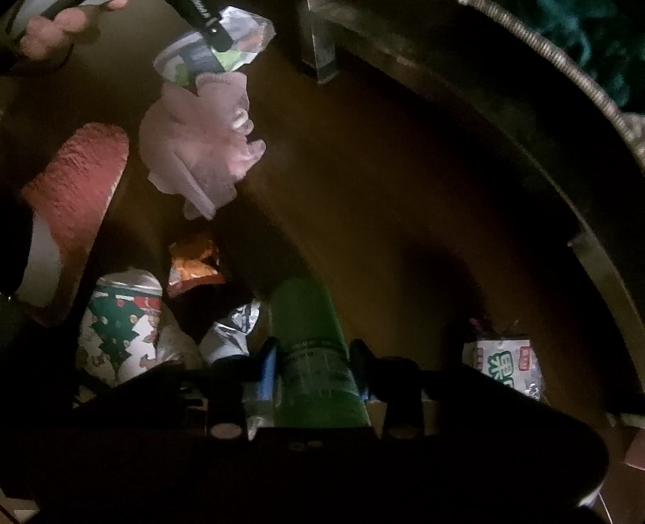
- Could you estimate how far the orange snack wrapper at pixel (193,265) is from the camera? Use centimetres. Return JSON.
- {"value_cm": 23.6}
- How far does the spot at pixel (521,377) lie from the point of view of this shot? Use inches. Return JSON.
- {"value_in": 6.8}
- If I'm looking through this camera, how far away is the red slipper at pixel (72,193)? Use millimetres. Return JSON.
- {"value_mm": 234}
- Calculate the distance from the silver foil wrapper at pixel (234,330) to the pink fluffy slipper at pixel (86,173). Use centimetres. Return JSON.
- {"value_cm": 25.8}
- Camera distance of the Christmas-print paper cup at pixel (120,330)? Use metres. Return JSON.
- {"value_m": 0.201}
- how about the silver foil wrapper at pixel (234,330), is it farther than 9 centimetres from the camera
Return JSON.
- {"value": true}
